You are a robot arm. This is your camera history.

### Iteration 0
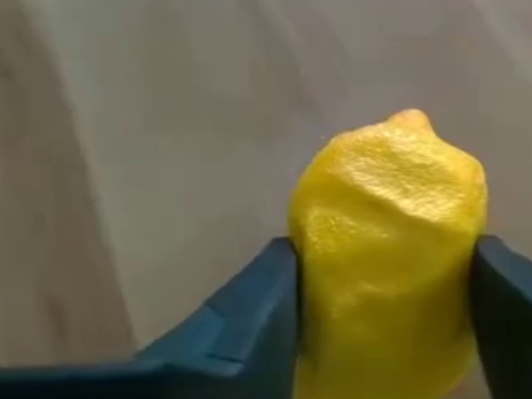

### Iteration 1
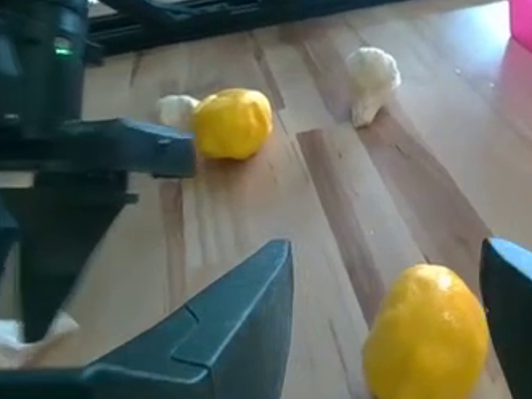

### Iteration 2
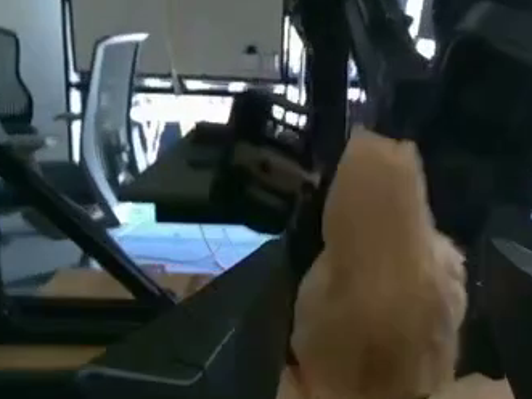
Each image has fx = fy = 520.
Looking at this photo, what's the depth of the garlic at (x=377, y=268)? Looks like 11.3 centimeters.
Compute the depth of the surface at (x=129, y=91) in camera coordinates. It's roughly 225.7 centimeters from the lens.
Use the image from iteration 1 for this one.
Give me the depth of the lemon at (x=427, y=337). It's about 20.1 centimeters away.
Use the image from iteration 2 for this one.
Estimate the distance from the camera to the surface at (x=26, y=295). 68.2 centimeters.
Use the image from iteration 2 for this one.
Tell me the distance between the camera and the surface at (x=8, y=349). 61.8 centimeters or so.
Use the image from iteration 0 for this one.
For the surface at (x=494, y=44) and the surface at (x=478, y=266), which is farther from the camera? I think the surface at (x=494, y=44).
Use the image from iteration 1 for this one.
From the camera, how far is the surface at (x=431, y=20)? Close to 52.4 centimeters.
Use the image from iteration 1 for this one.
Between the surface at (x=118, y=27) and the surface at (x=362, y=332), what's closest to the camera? The closer one is the surface at (x=362, y=332).
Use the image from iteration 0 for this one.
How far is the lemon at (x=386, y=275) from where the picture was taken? 9.4 centimeters, roughly.
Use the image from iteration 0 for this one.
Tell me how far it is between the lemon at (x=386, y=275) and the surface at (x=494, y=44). It comes to 9.8 centimeters.
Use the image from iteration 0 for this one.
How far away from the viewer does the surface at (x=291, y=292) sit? Its depth is about 8.5 centimeters.
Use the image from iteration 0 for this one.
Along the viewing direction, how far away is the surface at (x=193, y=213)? It's about 15.5 centimeters away.
